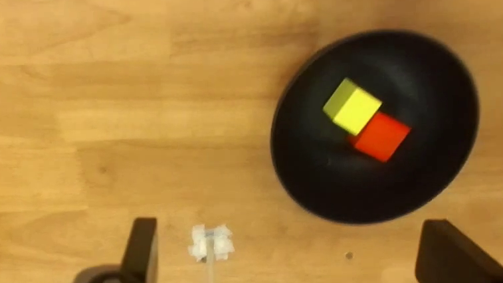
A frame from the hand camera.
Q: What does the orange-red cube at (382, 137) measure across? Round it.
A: Roughly 4 cm.
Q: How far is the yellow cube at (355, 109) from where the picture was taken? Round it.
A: Roughly 43 cm.
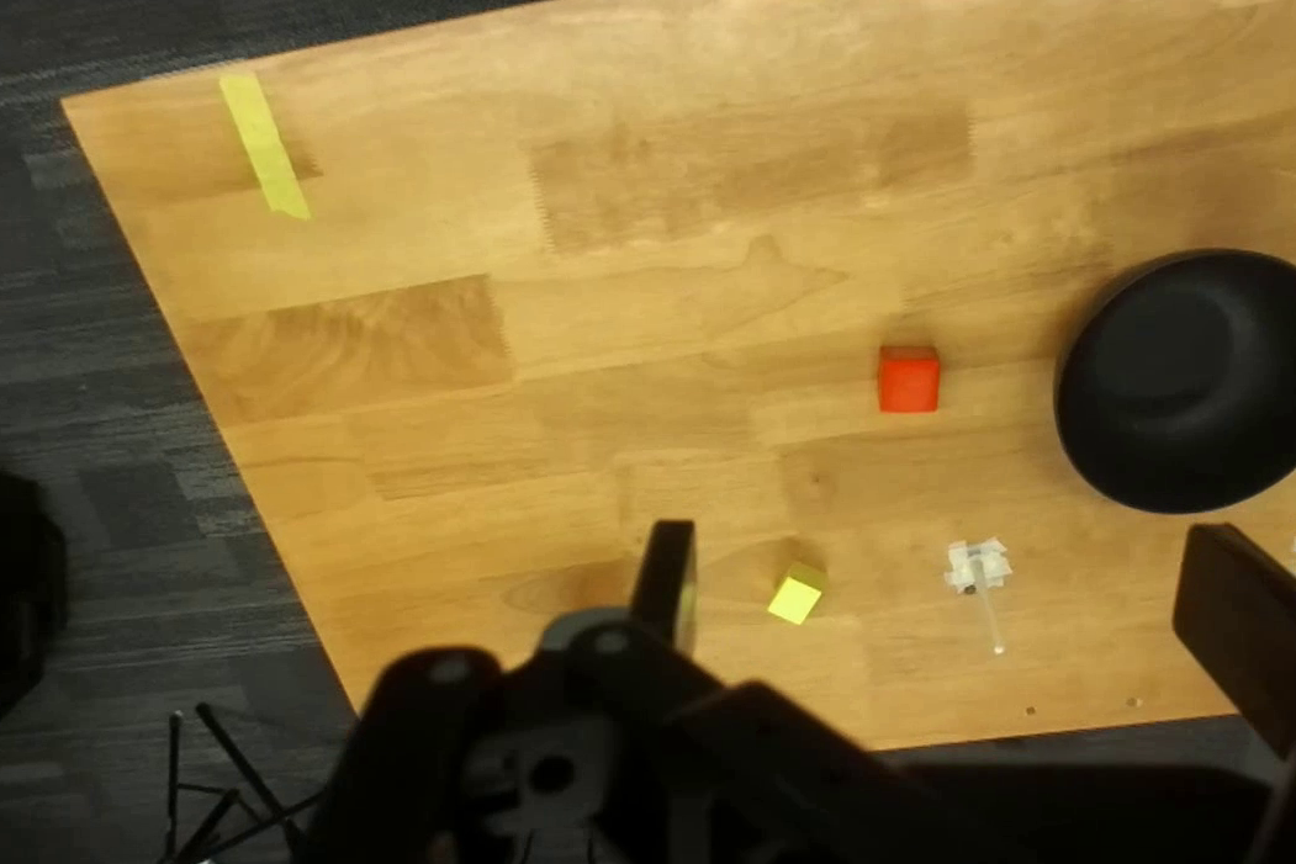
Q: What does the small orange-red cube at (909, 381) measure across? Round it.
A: Roughly 4 cm.
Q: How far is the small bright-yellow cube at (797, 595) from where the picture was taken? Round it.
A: Roughly 67 cm.
